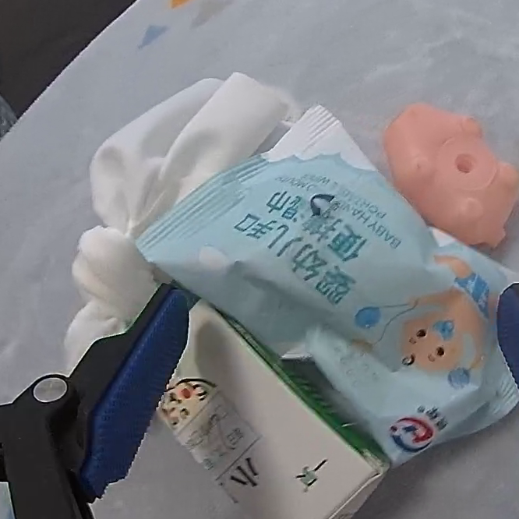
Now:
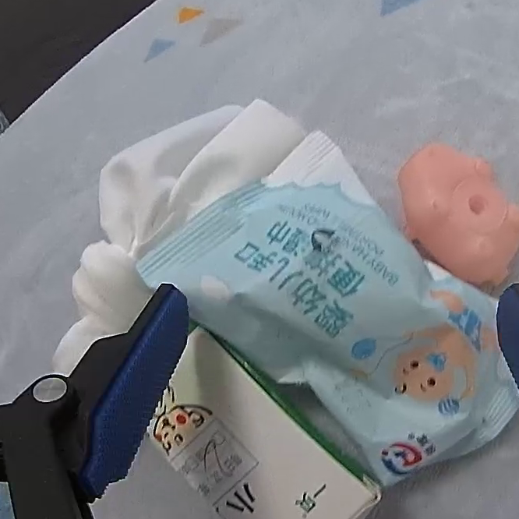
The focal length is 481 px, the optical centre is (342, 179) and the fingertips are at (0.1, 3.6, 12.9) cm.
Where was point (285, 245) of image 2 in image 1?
[284, 212]
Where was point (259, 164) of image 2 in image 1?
[244, 136]
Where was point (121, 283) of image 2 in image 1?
[121, 264]
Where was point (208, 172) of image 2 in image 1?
[194, 148]
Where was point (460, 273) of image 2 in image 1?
[457, 236]
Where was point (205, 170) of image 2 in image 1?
[191, 146]
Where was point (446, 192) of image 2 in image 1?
[431, 152]
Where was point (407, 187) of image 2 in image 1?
[392, 149]
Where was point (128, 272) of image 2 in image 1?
[128, 252]
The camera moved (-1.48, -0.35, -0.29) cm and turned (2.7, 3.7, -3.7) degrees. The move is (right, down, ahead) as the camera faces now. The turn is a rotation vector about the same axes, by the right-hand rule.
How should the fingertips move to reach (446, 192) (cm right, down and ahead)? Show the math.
Match in image 1: (431, 152)
Lens distortion: small
Without the rotation = (431, 152) rotated by (-2.7, -3.7, 3.7) degrees = (400, 180)
Parallax in x = 400 - 446 = -46 px
Pixels from centre = 400 - 342 = 58 px
Depth = (focal length * move right - pixels from centre * move ahead) / parallax = (481 * (-1.48) - 58 * (-0.29)) / (-46) = (-711.88 - (-16.82)) / (-46) = -695.06 / (-46) = 15.1 cm
Right of the camera = (x - centre x) * depth / focal length = (446 - 342) * 15.1 / 481 = 3.3 cm
Down from the camera = (y - centre y) * depth / focal length = (192 - 179) * 15.1 / 481 = 0.4 cm
From the fingertips = (right, down, depth) - fingertips = (3.3, 0.4, 15.1) - (0.1, 3.6, 12.9) = (3.2, -3.2, 2.2) cm
Between the fingers? no
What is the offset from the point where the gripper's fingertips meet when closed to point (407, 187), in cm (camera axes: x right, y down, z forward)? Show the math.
Match in image 1: (392, 149)
Lens distortion: small
Without the rotation = (392, 149) rotated by (-2.7, -3.7, 3.7) degrees = (362, 174)
Parallax in x = 362 - 407 = -45 px
Pixels from centre = 362 - 342 = 20 px
Depth = (focal length * move right - pixels from centre * move ahead) / parallax = (481 * (-1.48) - 20 * (-0.29)) / (-45) = (-711.88 - (-5.8)) / (-45) = -706.08 / (-45) = 15.7 cm
Right of the camera = (x - centre x) * depth / focal length = (407 - 342) * 15.7 / 481 = 2.1 cm
Down from the camera = (y - centre y) * depth / focal length = (187 - 179) * 15.7 / 481 = 0.3 cm
From the fingertips = (right, down, depth) - fingertips = (2.1, 0.3, 15.7) - (0.1, 3.6, 12.9) = (2.0, -3.3, 2.8) cm
Between the fingers? no
